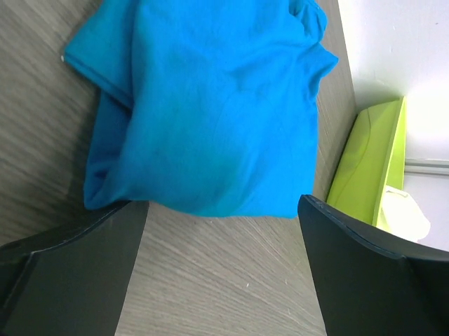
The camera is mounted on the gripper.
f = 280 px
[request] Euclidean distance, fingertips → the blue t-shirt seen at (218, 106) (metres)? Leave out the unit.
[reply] 0.051
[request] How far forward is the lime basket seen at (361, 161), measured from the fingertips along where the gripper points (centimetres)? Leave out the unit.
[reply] 20.2
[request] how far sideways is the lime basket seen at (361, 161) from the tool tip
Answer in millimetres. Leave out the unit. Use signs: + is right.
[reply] 216
